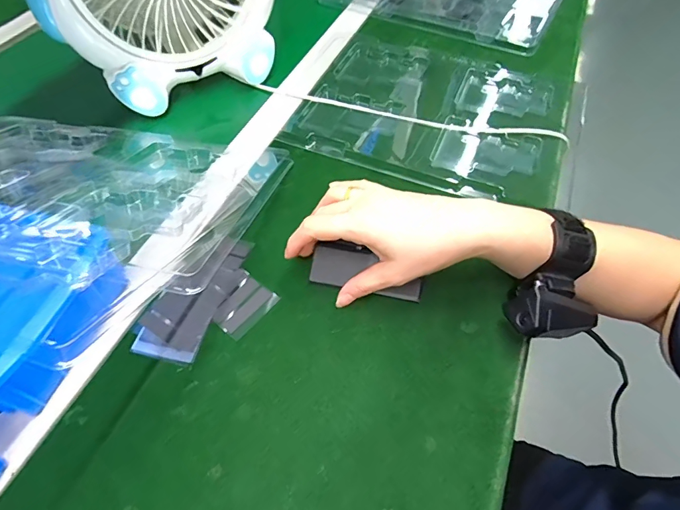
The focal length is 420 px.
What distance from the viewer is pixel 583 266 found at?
1.023 ft

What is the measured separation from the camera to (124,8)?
417 mm

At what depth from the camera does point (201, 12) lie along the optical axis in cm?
46.4

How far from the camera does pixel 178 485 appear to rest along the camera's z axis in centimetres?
27.8

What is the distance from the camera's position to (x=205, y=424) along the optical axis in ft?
0.981

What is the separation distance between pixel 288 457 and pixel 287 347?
3.07 inches

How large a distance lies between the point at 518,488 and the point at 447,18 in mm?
662

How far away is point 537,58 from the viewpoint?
604 mm

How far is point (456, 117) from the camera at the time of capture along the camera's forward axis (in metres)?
0.488

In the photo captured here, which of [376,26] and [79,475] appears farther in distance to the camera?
[376,26]

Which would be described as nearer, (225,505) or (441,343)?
(225,505)

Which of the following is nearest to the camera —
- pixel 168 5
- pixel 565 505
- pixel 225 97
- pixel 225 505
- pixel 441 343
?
pixel 225 505

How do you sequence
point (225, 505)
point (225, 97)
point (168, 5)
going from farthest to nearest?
1. point (225, 97)
2. point (168, 5)
3. point (225, 505)

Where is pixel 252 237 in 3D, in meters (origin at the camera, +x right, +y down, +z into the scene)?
(-0.083, -0.017, 0.399)

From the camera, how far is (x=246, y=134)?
1.652 ft

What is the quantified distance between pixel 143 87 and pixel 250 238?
0.772ft

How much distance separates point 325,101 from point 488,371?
1.201ft

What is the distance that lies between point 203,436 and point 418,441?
0.490ft

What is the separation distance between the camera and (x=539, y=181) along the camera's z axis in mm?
439

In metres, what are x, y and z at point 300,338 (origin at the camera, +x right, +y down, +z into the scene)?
(-0.031, 0.066, 0.332)

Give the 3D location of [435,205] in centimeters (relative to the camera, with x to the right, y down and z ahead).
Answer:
(7.4, -3.8, 32.3)

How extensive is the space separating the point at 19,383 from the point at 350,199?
0.264 m

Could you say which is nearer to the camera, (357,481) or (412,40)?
(357,481)
